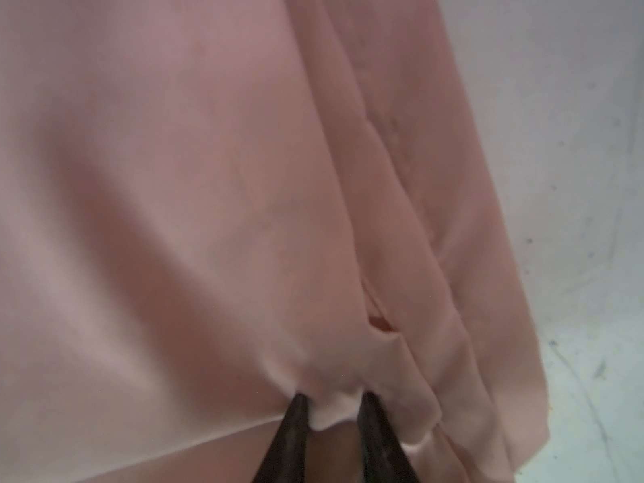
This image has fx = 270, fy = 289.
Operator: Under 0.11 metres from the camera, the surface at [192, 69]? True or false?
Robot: True.
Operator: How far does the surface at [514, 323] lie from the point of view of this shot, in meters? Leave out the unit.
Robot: 0.080
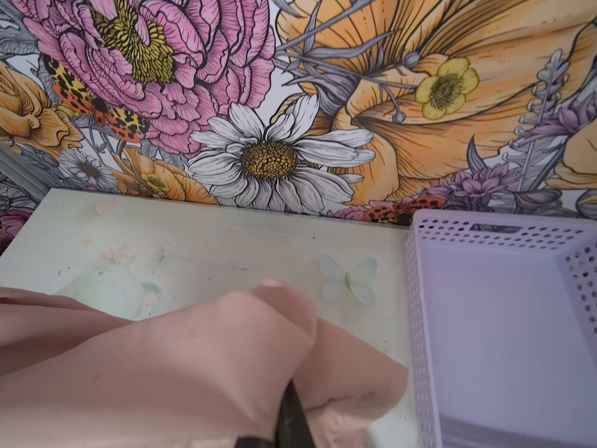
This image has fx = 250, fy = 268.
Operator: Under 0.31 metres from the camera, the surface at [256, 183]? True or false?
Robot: False.
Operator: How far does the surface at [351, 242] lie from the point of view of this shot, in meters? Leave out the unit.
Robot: 0.491
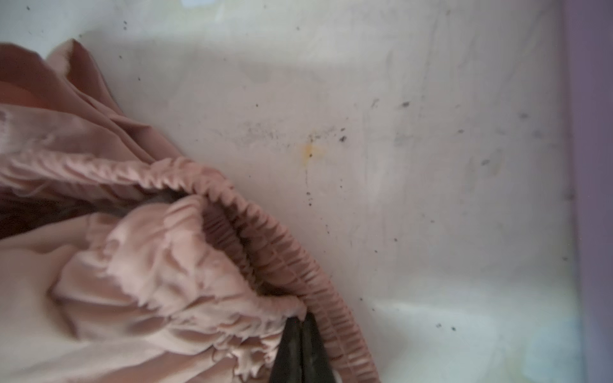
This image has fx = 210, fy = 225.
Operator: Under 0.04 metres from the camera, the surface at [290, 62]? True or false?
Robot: False.
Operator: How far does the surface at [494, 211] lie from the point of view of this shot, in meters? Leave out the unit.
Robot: 0.085
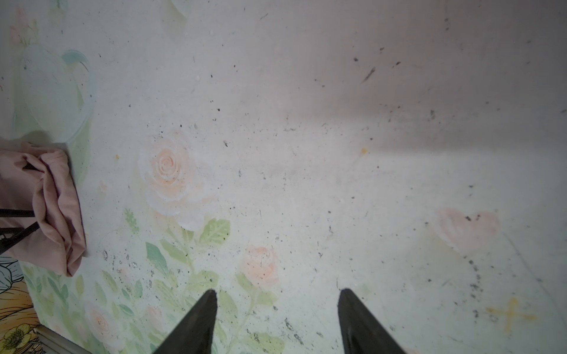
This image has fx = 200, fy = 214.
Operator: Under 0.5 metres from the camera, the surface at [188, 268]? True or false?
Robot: True.
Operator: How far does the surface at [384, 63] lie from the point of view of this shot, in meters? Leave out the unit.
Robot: 0.138
